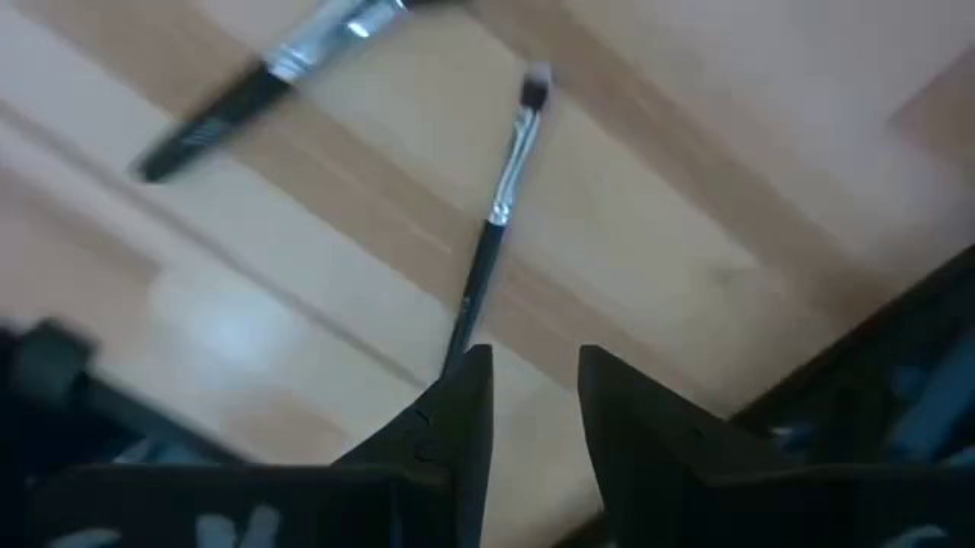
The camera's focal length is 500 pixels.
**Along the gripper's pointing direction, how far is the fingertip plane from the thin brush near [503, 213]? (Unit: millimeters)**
Still 85 mm.

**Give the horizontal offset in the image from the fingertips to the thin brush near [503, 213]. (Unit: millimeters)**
Just about 5 mm to the left.

